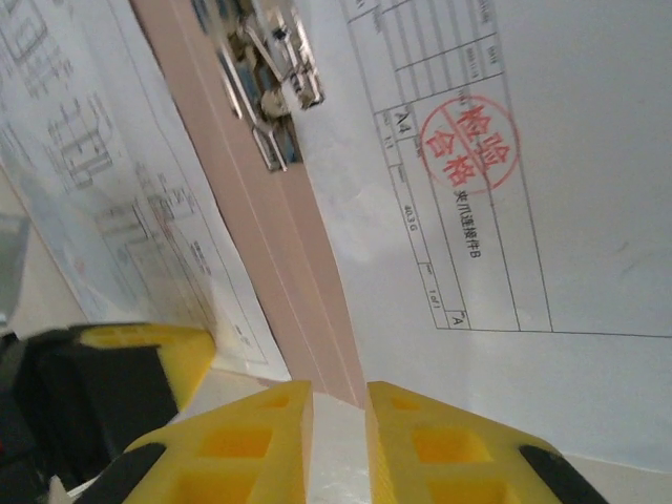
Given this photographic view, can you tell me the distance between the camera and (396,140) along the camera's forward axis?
0.387 feet

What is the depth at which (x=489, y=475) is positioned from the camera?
0.190ft

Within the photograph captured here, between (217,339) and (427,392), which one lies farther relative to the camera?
(217,339)

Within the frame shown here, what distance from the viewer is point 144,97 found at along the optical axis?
0.563 ft

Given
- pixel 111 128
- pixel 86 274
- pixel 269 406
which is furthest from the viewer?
pixel 86 274

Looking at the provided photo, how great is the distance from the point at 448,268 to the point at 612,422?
0.06 metres

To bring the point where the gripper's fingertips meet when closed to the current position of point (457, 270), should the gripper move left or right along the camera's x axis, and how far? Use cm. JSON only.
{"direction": "right", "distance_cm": 3.6}

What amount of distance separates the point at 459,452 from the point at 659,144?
0.07m

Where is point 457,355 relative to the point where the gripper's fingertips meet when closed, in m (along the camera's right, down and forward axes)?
(0.040, 0.001, 0.045)

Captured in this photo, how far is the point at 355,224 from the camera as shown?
0.457 ft

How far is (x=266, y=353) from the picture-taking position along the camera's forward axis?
0.20 m

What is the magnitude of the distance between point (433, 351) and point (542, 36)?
3.90 inches

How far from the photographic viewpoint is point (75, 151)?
0.735ft

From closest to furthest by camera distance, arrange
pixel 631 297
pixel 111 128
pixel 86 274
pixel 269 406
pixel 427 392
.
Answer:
pixel 269 406 → pixel 631 297 → pixel 427 392 → pixel 111 128 → pixel 86 274

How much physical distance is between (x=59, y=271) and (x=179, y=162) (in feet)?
0.70

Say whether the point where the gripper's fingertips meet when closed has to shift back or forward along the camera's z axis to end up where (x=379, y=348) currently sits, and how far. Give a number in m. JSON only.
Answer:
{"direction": "forward", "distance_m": 0.064}

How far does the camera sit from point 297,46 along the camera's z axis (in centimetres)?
12.1

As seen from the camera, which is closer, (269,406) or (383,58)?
(269,406)

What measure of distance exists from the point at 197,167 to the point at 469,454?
0.15m

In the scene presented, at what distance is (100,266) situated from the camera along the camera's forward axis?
0.27 meters

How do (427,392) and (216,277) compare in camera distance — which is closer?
(427,392)

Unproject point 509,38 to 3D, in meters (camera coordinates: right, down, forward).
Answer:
(0.040, -0.048, 0.092)

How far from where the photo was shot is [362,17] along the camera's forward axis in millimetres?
108

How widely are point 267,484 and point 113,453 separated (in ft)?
0.54

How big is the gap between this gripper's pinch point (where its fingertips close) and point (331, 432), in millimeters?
122

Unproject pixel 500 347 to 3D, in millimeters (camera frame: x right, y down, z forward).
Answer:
(52, 30, 128)

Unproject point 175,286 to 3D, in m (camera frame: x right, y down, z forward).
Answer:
(-0.087, 0.019, 0.226)
